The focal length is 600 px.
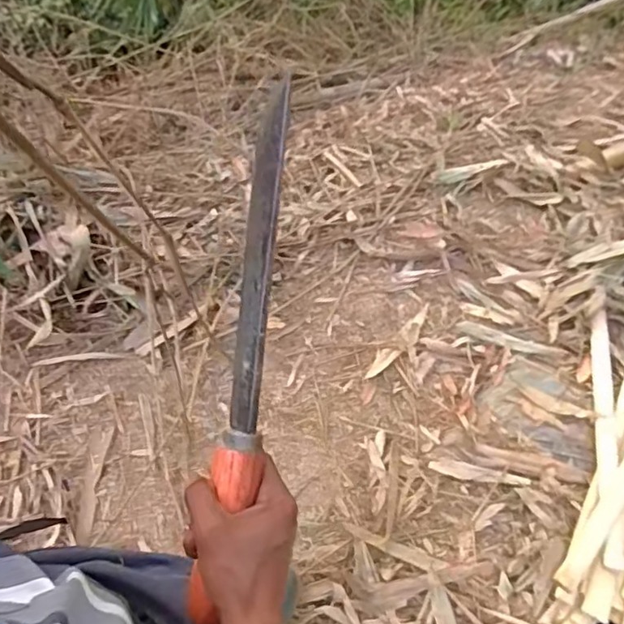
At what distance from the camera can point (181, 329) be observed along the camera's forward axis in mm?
1591

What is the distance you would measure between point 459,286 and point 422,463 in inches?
22.48

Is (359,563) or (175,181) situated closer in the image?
(359,563)

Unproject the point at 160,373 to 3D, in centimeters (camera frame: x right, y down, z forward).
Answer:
(-40.3, 16.3, 153.9)

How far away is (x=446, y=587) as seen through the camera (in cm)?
123.6

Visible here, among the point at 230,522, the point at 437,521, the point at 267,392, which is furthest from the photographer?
the point at 267,392

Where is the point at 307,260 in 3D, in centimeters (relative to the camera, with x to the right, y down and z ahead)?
(-1.8, -14.8, 178.9)

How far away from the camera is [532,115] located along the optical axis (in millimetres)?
2491

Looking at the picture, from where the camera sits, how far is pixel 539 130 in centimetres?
234.2

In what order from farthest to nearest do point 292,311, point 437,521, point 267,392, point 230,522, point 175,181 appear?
point 175,181 → point 292,311 → point 267,392 → point 437,521 → point 230,522

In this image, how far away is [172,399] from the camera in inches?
59.10

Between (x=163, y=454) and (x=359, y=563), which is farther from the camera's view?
(x=163, y=454)

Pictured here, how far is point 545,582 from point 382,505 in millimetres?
353

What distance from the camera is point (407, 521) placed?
1329mm

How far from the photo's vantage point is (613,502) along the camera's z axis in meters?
1.302

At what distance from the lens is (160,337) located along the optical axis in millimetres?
1588

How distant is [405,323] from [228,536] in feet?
4.405

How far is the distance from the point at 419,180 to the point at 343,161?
1.177ft

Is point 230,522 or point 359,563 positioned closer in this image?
point 230,522

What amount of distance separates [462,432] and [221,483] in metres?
1.158

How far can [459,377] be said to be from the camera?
1.569 metres

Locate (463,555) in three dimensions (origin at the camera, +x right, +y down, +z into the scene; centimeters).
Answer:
(32.0, 52.3, 128.6)

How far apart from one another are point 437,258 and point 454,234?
0.097 meters
